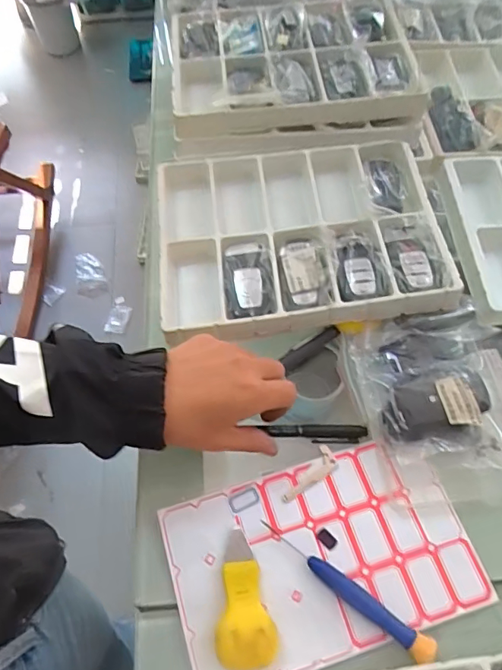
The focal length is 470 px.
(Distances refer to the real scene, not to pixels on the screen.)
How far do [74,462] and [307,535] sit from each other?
1051 mm

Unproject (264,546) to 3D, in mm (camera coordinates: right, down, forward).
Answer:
(9, 146, 327)

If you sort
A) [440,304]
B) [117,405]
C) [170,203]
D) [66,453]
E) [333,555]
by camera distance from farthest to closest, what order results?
1. [66,453]
2. [170,203]
3. [440,304]
4. [333,555]
5. [117,405]

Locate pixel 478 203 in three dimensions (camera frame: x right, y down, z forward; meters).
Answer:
(0.231, -0.133, 0.485)

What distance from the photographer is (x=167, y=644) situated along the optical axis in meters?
0.310

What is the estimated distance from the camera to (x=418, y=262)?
395mm

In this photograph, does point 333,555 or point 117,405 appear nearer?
point 117,405

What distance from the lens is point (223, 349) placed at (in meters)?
0.325

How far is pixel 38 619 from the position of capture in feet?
1.164

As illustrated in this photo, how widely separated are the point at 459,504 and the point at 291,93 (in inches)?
14.96

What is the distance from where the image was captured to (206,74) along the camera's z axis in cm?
48.3

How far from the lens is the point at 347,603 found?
0.311m

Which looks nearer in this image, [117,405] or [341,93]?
[117,405]

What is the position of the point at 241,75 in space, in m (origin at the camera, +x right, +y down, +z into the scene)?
(-0.010, -0.260, 0.469)

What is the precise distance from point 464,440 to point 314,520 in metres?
0.122

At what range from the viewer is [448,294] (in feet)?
1.222

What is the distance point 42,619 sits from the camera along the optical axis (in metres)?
0.362

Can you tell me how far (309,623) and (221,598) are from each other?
0.059 metres

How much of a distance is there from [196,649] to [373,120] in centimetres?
46.1

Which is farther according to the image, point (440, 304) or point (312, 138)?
point (312, 138)

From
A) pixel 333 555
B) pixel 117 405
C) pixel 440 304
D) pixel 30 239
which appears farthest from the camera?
pixel 30 239

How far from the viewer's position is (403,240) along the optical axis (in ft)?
1.318

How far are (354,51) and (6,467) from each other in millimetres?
1199
